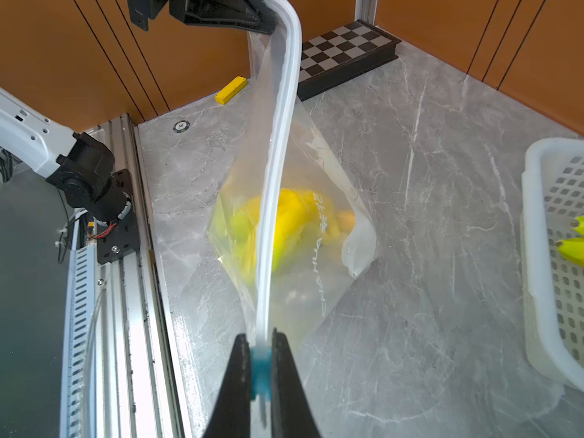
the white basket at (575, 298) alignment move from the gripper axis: Right: 14.1 inches, down: 6.0 inches.
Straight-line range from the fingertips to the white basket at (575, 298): 16.8 inches.
